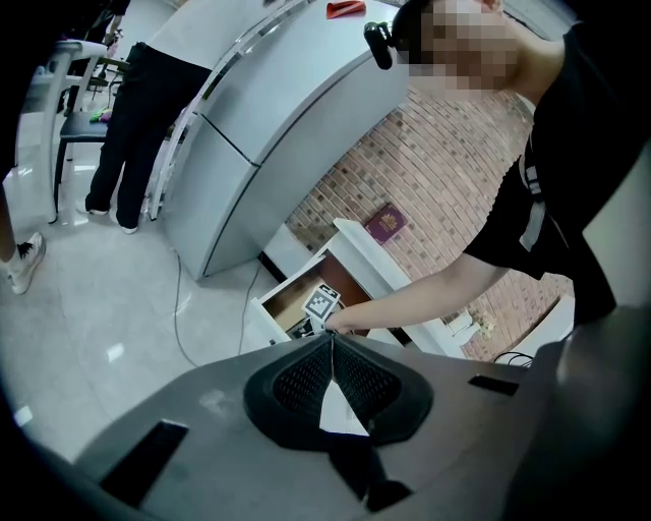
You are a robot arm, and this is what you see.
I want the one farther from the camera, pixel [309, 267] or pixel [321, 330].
Pixel [309, 267].
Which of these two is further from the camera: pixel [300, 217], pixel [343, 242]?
Pixel [300, 217].
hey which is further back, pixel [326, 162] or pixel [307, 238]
Pixel [307, 238].
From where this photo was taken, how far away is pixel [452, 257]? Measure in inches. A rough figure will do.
Roughly 32 in.
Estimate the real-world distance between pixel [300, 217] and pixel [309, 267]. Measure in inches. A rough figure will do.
Roughly 26 in.
